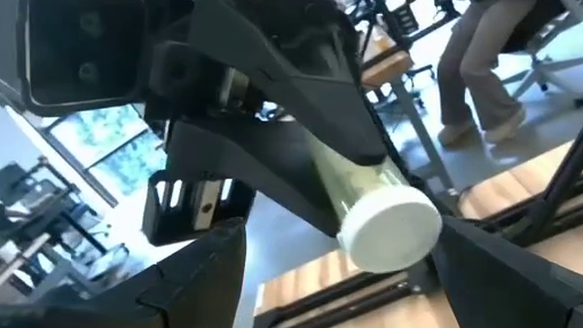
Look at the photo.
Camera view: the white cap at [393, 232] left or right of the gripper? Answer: right
